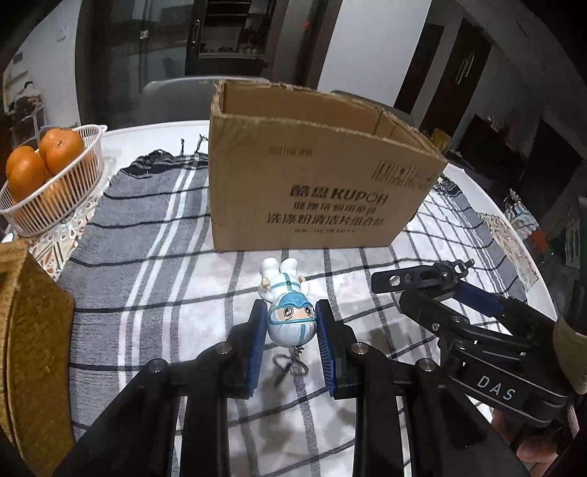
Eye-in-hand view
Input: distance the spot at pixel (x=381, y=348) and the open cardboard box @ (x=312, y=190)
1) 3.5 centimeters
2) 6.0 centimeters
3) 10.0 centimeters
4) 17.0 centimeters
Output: 4
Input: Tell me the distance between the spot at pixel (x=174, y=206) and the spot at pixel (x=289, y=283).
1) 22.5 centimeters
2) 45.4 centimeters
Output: 1
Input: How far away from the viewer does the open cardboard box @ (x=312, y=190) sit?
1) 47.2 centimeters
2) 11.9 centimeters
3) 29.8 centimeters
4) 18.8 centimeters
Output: 4
